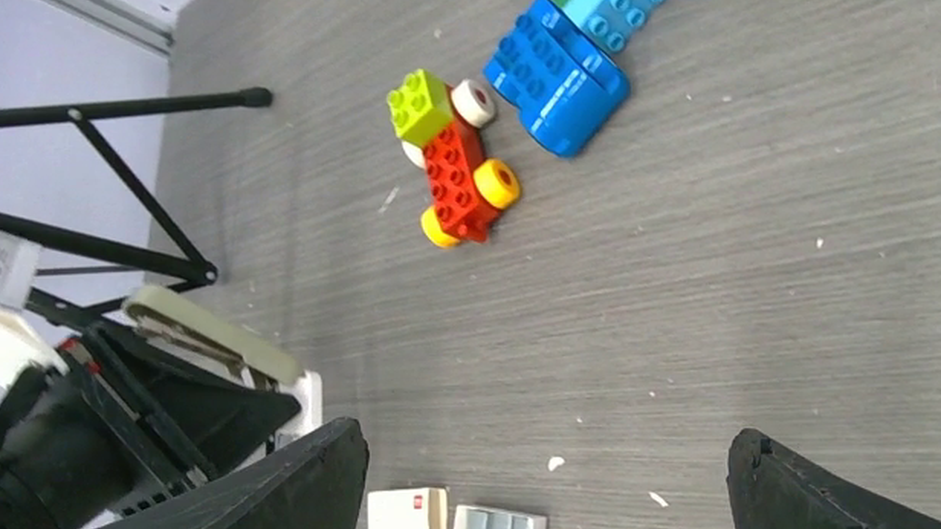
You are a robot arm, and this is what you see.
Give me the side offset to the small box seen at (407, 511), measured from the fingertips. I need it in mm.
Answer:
Left: 88 mm
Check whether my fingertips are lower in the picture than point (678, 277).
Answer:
Yes
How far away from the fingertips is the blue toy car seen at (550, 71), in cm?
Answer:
25.6 cm
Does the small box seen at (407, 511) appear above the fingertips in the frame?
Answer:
No
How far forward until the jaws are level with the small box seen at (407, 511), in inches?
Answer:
4.0 in
